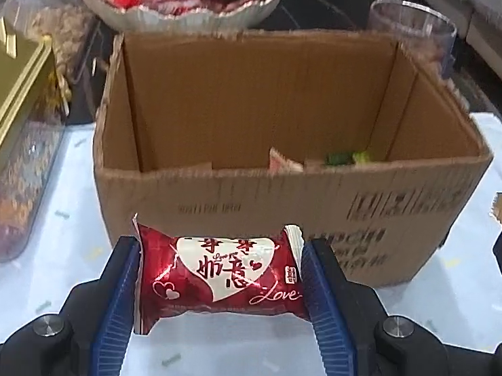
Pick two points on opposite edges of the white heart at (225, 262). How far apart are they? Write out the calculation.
Physical span ≈ 1.6 cm
Opposite edges: (225, 238), (225, 297)
Apparent span = 297 - 238 = 59 px
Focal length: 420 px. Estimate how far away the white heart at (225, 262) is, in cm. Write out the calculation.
Distance = focal length × physical span / apparent span = 420 × 1.6 / 59 = 11.4 cm
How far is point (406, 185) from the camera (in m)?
0.219
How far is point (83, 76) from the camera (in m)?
0.543
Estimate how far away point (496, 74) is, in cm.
120.8
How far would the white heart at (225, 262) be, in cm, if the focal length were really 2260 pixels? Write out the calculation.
Distance = focal length × physical span / apparent span = 2260 × 1.6 / 59 = 61.3 cm
